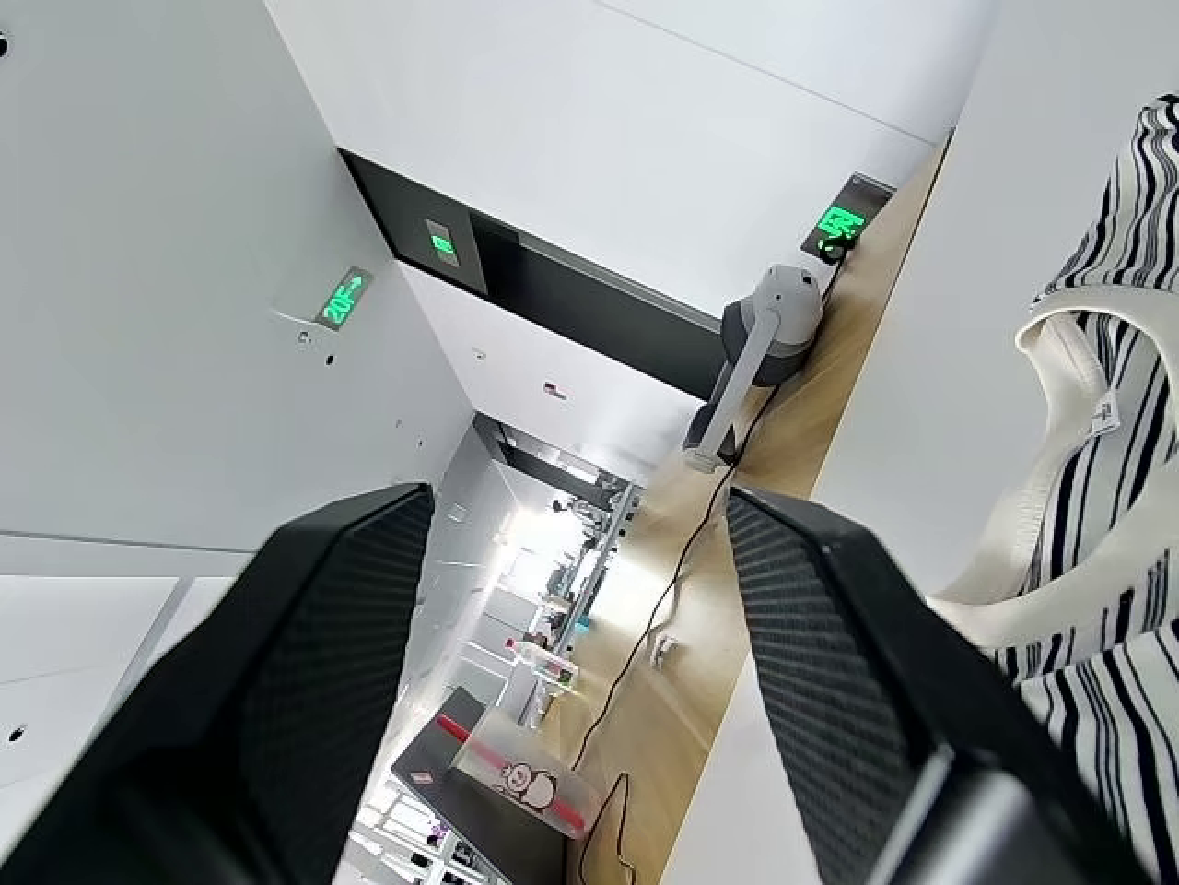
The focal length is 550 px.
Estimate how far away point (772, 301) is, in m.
0.640
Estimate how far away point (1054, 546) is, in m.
0.192
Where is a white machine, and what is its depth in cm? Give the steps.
Position in the image: (767, 327)
Edges: (712, 471), (790, 268)
Span in the image = sqrt((790 - 712)^2 + (471 - 268)^2) = 217 px
Real span ≈ 26.8 cm
Distance = focal length * real span / span in the image = 550 * 26.8 / 217 = 67.9 cm
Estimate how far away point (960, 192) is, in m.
0.438
